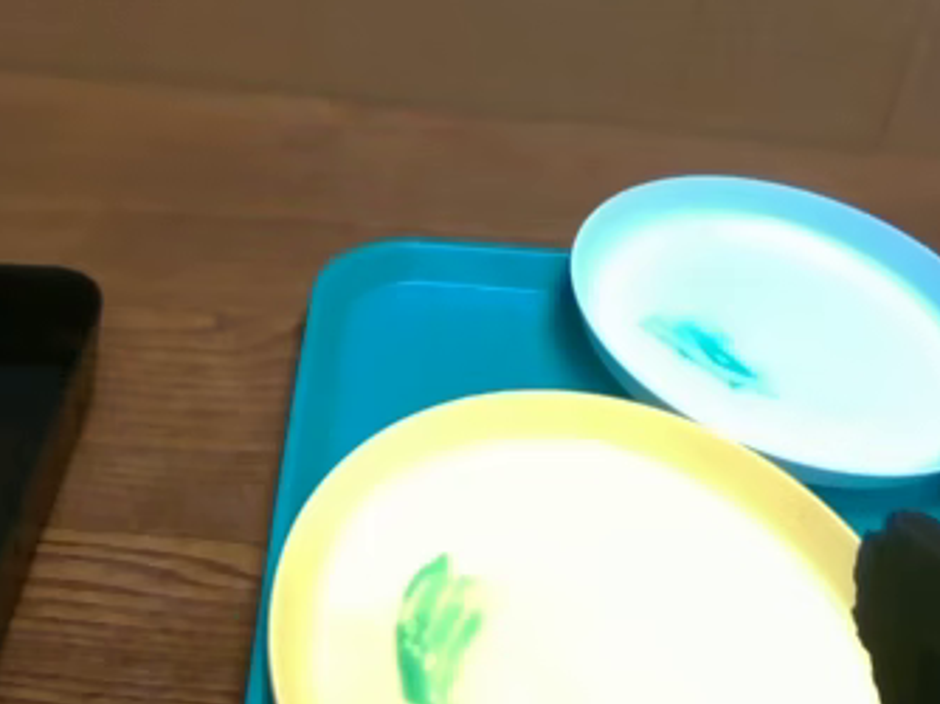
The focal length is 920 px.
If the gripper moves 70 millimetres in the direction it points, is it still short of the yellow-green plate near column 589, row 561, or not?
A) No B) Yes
B) Yes
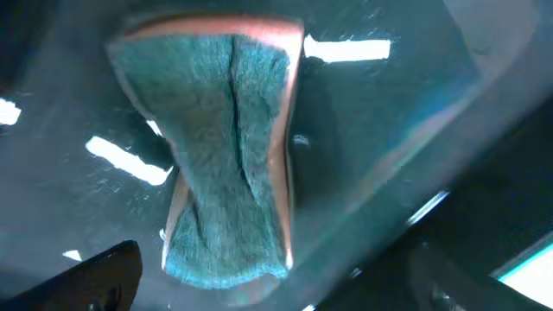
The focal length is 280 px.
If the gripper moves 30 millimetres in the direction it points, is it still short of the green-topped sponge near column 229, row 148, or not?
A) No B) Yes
A) No
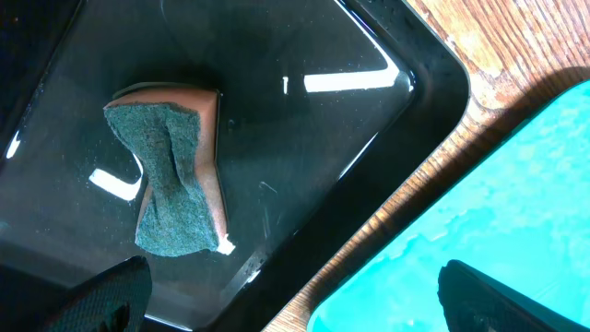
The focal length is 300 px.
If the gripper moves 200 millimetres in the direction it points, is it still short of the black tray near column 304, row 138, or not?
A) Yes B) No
B) No
